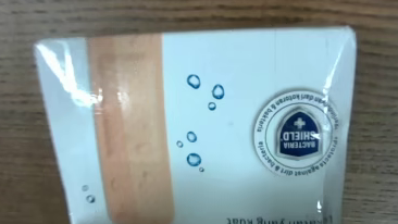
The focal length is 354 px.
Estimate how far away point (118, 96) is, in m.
0.089
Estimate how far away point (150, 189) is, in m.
0.095
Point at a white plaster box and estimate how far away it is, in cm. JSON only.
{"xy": [211, 151], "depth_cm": 9.1}
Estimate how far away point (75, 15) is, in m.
0.124
